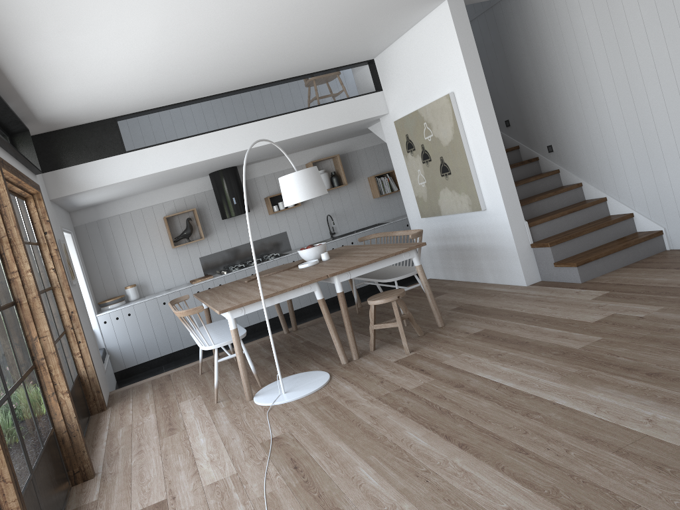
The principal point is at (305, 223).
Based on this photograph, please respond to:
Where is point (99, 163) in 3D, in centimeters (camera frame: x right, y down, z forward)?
(-222, -64, 629)

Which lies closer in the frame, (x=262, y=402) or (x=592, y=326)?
(x=592, y=326)

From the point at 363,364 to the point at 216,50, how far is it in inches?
115

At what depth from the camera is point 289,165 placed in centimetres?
887

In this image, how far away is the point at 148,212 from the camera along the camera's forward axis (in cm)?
824

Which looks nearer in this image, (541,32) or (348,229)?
(541,32)

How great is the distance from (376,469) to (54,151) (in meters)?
4.86

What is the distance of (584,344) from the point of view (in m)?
3.74

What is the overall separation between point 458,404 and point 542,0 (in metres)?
4.56

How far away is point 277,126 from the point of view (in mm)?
6863

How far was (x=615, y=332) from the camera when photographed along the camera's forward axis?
12.4 ft

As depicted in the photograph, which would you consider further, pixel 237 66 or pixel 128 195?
pixel 128 195

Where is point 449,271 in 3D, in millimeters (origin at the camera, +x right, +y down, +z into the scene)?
(1705, 568, 6984)

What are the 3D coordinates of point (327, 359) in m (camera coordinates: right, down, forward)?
(0.19, 1.19, 5.13)

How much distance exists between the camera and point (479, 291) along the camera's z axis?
599 centimetres

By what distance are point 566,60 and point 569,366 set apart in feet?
12.2

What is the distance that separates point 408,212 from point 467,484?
522cm

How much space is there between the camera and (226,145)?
668cm

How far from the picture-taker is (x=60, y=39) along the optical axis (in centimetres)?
385

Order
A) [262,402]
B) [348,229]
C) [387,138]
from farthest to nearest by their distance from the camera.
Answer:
[348,229]
[387,138]
[262,402]

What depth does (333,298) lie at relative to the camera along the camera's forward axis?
835 cm

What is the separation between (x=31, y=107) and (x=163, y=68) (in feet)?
3.96

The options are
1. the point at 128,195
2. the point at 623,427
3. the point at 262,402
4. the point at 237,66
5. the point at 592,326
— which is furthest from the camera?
the point at 128,195
